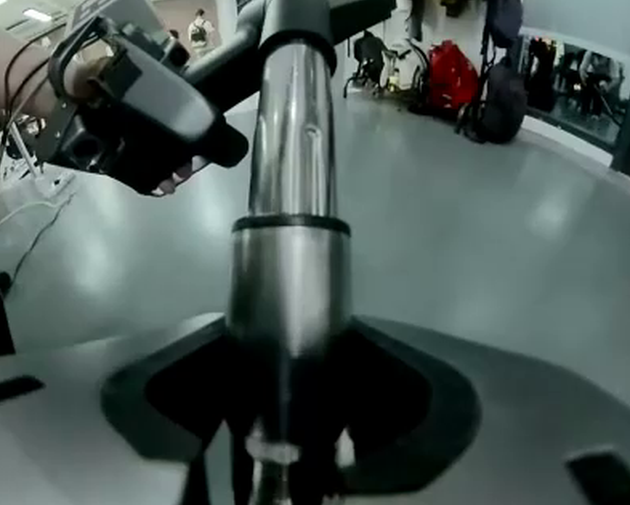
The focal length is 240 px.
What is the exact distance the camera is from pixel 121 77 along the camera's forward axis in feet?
0.26

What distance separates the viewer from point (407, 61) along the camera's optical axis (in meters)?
1.29

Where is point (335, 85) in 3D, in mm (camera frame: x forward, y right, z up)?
(2237, 270, 1791)

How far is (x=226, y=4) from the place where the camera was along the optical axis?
11.613 feet

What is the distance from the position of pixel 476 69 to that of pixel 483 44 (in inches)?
11.30

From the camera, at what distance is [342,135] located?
3.910ft

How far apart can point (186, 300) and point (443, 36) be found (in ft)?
7.09

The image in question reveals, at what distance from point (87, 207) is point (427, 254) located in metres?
1.26

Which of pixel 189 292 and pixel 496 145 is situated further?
pixel 496 145

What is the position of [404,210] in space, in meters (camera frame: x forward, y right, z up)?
(0.746, 0.286, 0.124)

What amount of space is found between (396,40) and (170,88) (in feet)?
6.58

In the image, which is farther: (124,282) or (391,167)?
(391,167)

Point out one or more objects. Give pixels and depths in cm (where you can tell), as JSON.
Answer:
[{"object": "black collar", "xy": [297, 23]}, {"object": "red bag", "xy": [451, 77], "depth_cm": 106.8}, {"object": "vacuum wand", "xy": [287, 189]}]

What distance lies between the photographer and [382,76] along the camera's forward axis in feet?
4.87

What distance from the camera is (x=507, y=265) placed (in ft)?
1.93

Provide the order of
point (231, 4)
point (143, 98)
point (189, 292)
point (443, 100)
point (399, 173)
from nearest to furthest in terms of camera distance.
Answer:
point (143, 98) → point (189, 292) → point (399, 173) → point (443, 100) → point (231, 4)

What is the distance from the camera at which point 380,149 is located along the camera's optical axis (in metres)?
1.05

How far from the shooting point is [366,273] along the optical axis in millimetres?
587
